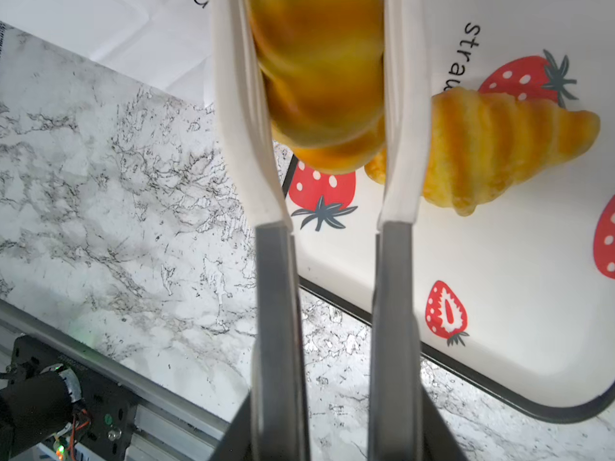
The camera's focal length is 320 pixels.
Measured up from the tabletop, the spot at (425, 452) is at 20 centimetres.
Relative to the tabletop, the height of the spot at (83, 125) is 0 centimetres.
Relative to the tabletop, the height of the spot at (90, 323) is 0 centimetres.
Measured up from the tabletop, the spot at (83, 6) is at 14 centimetres.
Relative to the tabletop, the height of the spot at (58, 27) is 14 centimetres.
